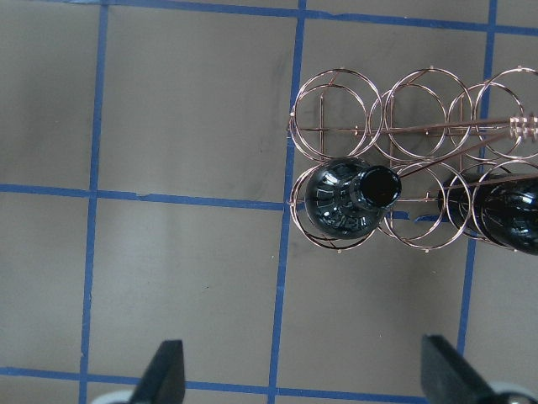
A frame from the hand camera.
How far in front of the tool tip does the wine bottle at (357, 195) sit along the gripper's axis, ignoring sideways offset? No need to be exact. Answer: 8 cm
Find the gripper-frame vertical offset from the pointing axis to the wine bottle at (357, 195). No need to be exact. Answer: up: 6 cm
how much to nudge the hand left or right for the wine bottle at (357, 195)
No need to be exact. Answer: right: 4 cm
